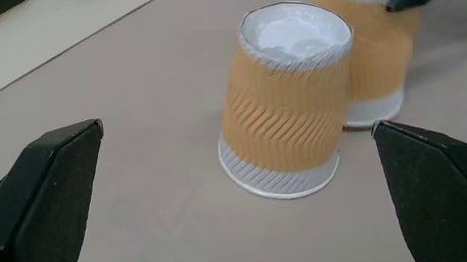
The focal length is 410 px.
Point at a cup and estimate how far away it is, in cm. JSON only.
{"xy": [288, 84], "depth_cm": 18.0}
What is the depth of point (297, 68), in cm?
17.6
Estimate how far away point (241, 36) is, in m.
0.190
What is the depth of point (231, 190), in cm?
22.5
